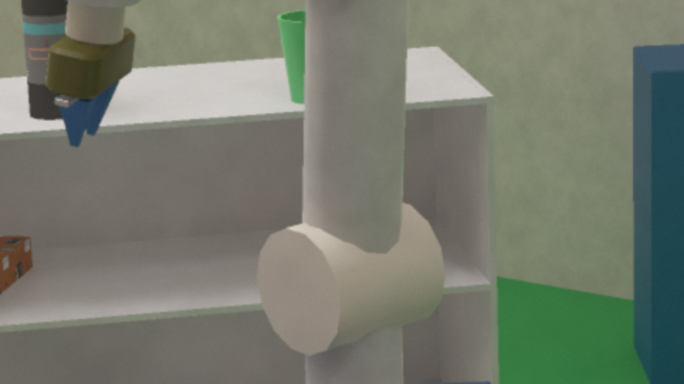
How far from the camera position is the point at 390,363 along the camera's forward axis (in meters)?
1.751

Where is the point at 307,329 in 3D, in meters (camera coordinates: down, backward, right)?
(0.113, -1.723, -0.028)

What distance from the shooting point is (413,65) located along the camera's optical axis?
2476 mm

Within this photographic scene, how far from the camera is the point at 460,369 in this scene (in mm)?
2562

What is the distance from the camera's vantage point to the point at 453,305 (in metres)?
2.572

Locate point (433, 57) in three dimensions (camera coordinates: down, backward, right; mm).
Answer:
(-161, -2518, 109)

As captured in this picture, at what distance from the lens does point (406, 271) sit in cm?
172.8

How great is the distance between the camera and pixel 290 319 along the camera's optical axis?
173.7 cm

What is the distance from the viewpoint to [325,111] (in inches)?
65.96

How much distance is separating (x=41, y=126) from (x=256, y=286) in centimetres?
31.7

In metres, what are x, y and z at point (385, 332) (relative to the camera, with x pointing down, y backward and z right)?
(0.116, -1.738, 0.036)

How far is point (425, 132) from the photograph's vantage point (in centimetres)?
260.0

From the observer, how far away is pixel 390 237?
5.642 feet
